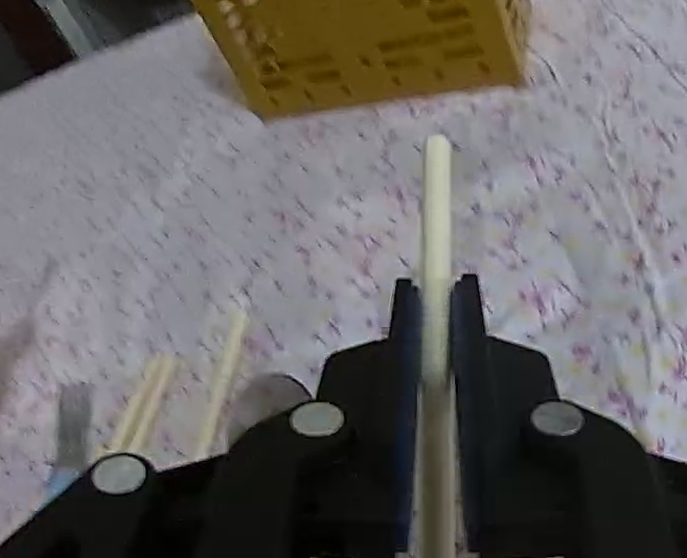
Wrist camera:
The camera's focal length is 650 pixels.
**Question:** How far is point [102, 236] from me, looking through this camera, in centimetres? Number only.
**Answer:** 34.2

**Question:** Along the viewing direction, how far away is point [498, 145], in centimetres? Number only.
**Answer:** 25.9

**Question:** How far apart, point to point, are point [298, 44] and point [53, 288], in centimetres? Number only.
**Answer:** 18.9

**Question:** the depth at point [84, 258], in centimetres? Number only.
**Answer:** 33.7

